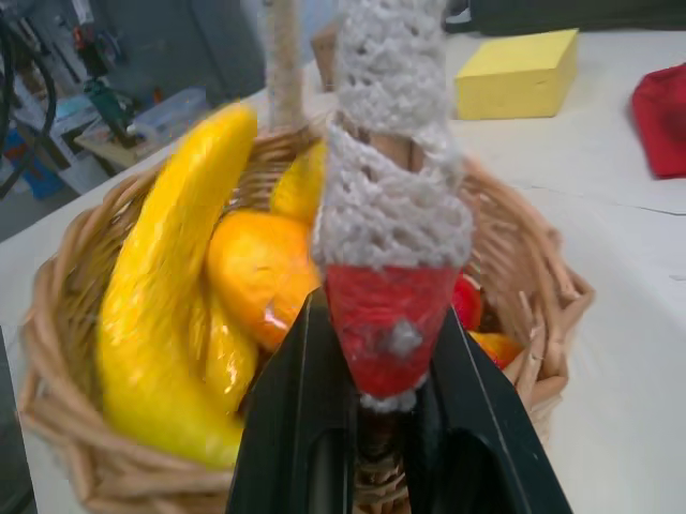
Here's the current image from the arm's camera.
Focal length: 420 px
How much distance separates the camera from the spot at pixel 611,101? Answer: Maybe 391 millimeters.
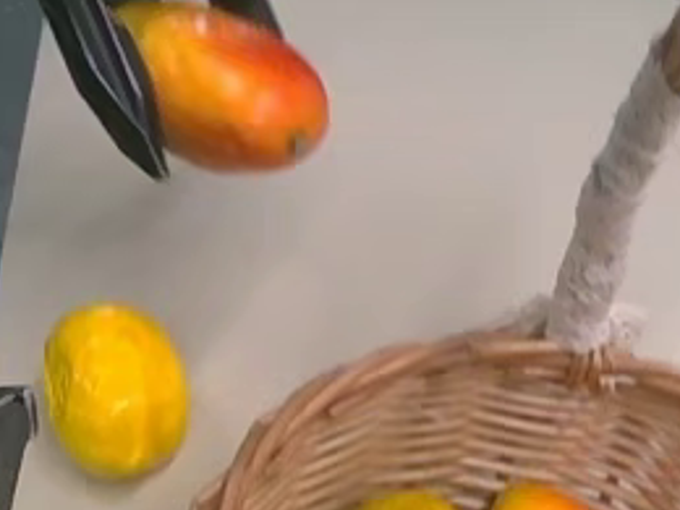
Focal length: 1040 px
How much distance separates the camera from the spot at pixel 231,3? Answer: Maybe 359 millimeters.
